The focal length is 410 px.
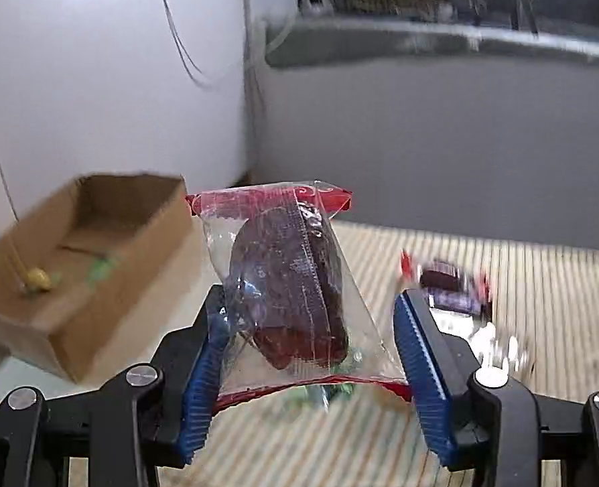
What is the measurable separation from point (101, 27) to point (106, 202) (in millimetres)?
230

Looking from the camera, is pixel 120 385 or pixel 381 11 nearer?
pixel 120 385

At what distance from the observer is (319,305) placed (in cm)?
9.0

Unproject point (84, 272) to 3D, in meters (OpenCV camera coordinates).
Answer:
(-0.229, 0.036, 0.398)

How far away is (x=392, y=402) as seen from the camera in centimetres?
26.8

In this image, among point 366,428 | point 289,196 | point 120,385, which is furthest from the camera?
point 366,428

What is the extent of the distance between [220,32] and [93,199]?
42.5 centimetres

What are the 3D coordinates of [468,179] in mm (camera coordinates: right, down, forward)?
(348, -125, 792)

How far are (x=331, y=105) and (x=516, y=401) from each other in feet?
2.642

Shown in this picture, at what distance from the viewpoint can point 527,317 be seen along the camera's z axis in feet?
1.046

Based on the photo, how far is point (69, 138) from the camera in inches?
17.28

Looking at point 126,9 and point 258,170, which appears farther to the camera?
point 258,170

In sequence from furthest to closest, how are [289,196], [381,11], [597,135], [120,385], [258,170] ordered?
[381,11], [258,170], [597,135], [289,196], [120,385]

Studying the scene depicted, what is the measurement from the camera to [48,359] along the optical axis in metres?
0.268

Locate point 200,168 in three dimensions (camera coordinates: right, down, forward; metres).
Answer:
(-0.185, -0.136, 0.742)

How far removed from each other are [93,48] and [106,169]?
6.50 inches

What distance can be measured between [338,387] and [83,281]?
10.91 inches

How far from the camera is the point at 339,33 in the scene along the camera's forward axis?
723 millimetres

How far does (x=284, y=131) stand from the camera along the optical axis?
0.880m

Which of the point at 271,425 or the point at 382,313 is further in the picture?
the point at 382,313

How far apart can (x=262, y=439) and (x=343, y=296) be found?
19.6cm

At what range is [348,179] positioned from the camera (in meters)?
0.889

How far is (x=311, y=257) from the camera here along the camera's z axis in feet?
0.314
